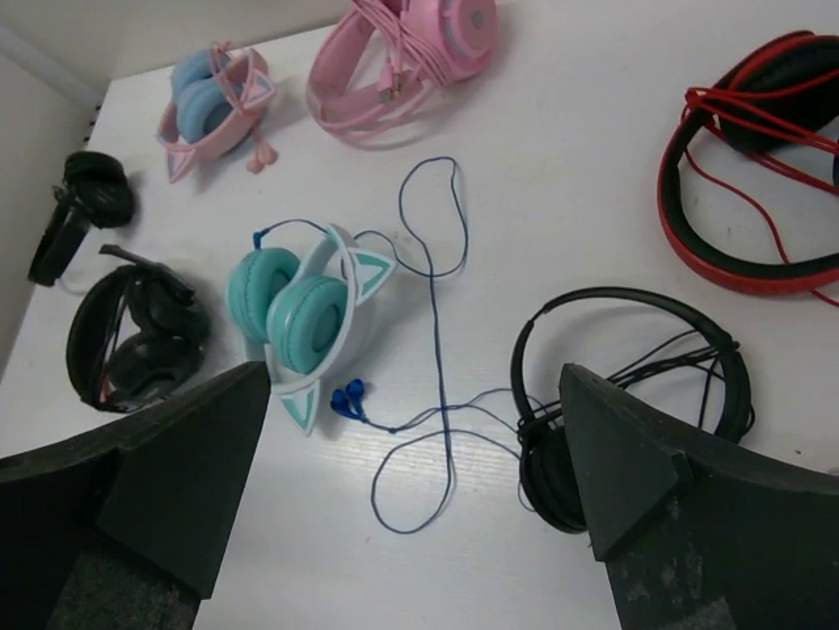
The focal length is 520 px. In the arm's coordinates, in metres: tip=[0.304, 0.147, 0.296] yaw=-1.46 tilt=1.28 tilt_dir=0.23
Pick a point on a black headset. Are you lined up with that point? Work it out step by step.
Black headset: pixel (546, 471)
Going straight down, the gripper lands at: (549, 457)
Gap right in the image ≈ -0.002 m
Gap up in the image ≈ -0.009 m
Image right, in the arm's axes = (cos(yaw), sin(yaw)) = (cos(-1.46), sin(-1.46)) = (0.111, -0.994)
Image up, in the arm's axes = (-sin(yaw), cos(yaw)) = (0.994, 0.111)
Move = gap right * image right + gap up * image up = -0.002 * (0.111, -0.994) + (-0.009) * (0.994, 0.111) = (-0.009, 0.001) m
Target = tip + move = (0.304, 0.147) + (-0.009, 0.001) = (0.295, 0.148) m
Length of the move = sqrt((-0.009)^2 + 0.001^2) = 0.009 m
Lined up (within 0.02 m)? 0.009 < 0.02, so yes
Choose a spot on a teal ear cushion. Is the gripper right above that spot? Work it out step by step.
Teal ear cushion: pixel (304, 315)
Going straight down, the gripper lands at: (549, 457)
Gap right in the image ≈ -0.188 m
Gap up in the image ≈ 0.119 m
Image right, in the arm's axes = (cos(yaw), sin(yaw)) = (cos(-1.46), sin(-1.46)) = (0.111, -0.994)
Image up, in the arm's axes = (-sin(yaw), cos(yaw)) = (0.994, 0.111)
Move = gap right * image right + gap up * image up = -0.188 * (0.111, -0.994) + 0.119 * (0.994, 0.111) = (0.097, 0.200) m
Target = tip + move = (0.304, 0.147) + (0.097, 0.200) = (0.401, 0.347) m
Length of the move = sqrt(0.097^2 + 0.200^2) = 0.222 m
Lined up (within 0.02 m)? 0.222 >= 0.02, so no
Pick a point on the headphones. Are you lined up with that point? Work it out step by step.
Headphones: pixel (155, 360)
Going straight down, the gripper lands at: (549, 457)
Gap right in the image ≈ -0.360 m
Gap up in the image ≈ 0.100 m
Image right, in the arm's axes = (cos(yaw), sin(yaw)) = (cos(-1.46), sin(-1.46)) = (0.111, -0.994)
Image up, in the arm's axes = (-sin(yaw), cos(yaw)) = (0.994, 0.111)
Move = gap right * image right + gap up * image up = -0.360 * (0.111, -0.994) + 0.100 * (0.994, 0.111) = (0.059, 0.369) m
Target = tip + move = (0.304, 0.147) + (0.059, 0.369) = (0.363, 0.516) m
Length of the move = sqrt(0.059^2 + 0.369^2) = 0.374 m
Lined up (within 0.02 m)? 0.374 >= 0.02, so no
